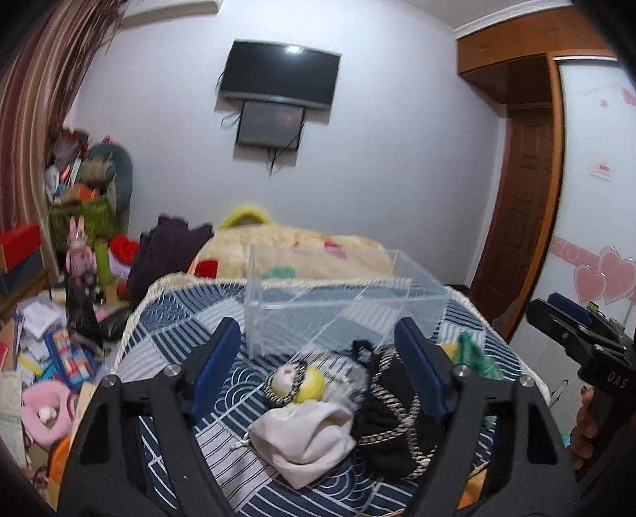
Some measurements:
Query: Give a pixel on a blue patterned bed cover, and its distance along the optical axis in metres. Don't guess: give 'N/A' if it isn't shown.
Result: <179, 318>, 0.29 metres
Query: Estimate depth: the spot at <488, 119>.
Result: Looks like 1.65 metres.
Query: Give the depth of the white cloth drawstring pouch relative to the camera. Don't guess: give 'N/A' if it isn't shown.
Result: The camera is 0.12 metres from the white cloth drawstring pouch.
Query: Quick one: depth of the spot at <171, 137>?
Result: Estimated at 1.25 metres.
